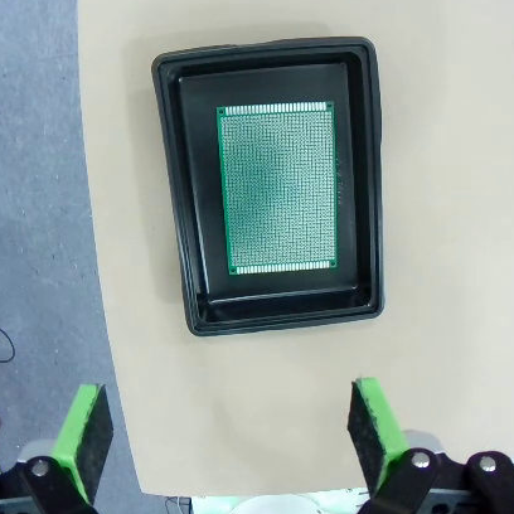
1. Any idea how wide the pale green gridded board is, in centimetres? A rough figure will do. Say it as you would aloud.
Eight centimetres
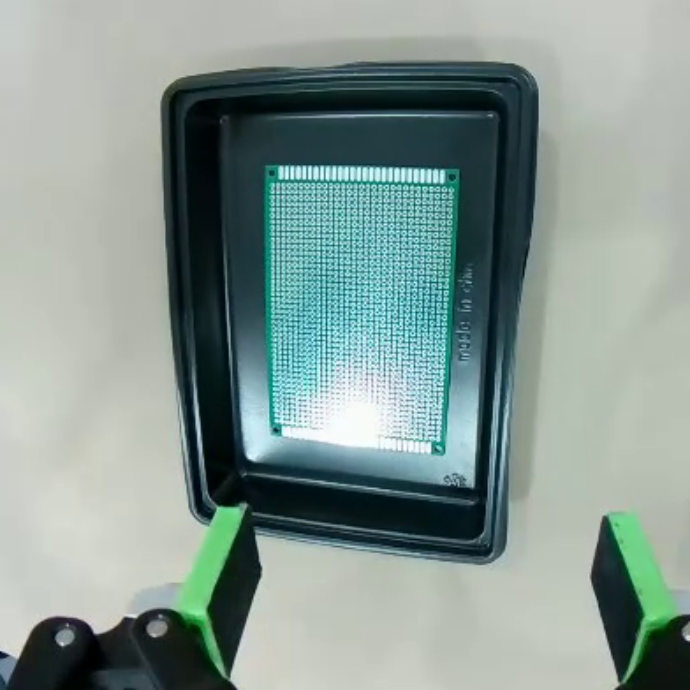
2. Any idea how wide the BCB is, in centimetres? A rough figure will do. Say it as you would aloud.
Eight centimetres
